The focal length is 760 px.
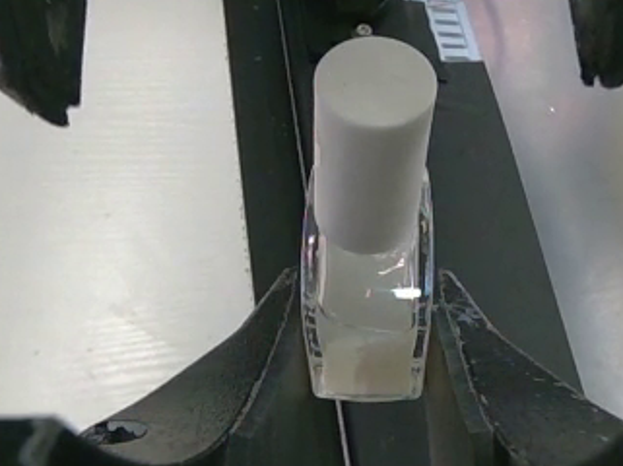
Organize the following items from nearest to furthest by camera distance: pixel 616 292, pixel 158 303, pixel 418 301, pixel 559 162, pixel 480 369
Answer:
pixel 480 369, pixel 418 301, pixel 158 303, pixel 616 292, pixel 559 162

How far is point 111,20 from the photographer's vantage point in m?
0.47

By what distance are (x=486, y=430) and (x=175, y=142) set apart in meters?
0.38

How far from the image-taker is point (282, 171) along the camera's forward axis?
44.0 cm

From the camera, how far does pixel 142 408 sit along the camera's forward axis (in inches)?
3.42

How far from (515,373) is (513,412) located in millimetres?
13

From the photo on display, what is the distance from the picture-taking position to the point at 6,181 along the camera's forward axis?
0.41 meters

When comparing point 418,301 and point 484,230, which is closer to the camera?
point 418,301

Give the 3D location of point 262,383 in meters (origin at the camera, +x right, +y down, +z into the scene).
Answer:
(-0.006, 0.018, 0.094)

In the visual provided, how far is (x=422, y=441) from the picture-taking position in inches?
14.69

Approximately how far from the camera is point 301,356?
0.380 feet

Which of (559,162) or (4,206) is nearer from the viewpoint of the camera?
(4,206)

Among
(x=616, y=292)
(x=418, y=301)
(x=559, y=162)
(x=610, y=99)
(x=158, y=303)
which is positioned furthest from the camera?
(x=610, y=99)

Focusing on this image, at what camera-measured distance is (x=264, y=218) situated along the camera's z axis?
16.70 inches

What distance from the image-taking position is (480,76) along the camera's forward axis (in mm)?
489

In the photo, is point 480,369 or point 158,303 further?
point 158,303

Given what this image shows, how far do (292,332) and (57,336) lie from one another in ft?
0.95

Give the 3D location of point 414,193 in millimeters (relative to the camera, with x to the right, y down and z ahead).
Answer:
(14, -6, 105)

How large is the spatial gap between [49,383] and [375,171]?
30.8 cm

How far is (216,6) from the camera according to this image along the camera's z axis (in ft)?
1.61

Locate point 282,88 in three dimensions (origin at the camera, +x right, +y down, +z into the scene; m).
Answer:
(-0.017, -0.089, 0.468)

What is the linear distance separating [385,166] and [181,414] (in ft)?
0.13

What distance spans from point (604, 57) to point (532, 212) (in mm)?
386
